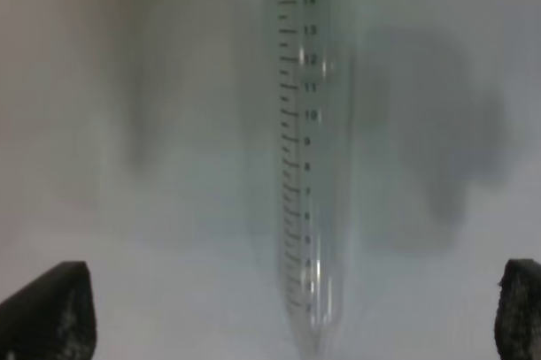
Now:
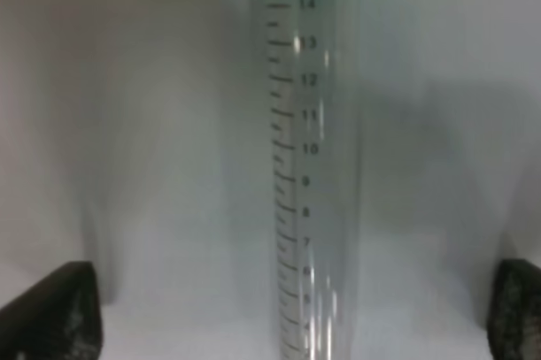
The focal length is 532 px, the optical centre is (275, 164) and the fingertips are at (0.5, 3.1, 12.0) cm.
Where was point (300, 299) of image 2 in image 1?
[302, 240]
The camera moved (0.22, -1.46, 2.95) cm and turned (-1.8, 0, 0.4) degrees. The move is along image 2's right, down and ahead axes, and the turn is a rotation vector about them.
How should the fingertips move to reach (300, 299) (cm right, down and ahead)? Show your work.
Same point in image 1: (302, 240)
Lens distortion: small
Corrected for the turn = (302, 240) rotated by (1.8, 0, -0.4) degrees = (302, 223)
Disparity in y = 223 - 299 = -76 px
Pixels from centre = 223 - 164 = 59 px
Depth = (focal length * move down - pixels from centre * move ahead) / disparity = (532 * (-1.46) - 59 * 2.95) / (-76) = (-776.72 - 174.05) / (-76) = -950.77 / (-76) = 12.5 cm
Right of the camera = (x - centre x) * depth / focal length = (300 - 275) * 12.5 / 532 = 0.6 cm
Down from the camera = (y - centre y) * depth / focal length = (299 - 164) * 12.5 / 532 = 3.2 cm
From the fingertips = (right, down, depth) - fingertips = (0.6, 3.2, 12.5) - (0.5, 3.1, 12.0) = (0.1, 0.1, 0.5) cm
Would closing now pinch that exact spot? yes
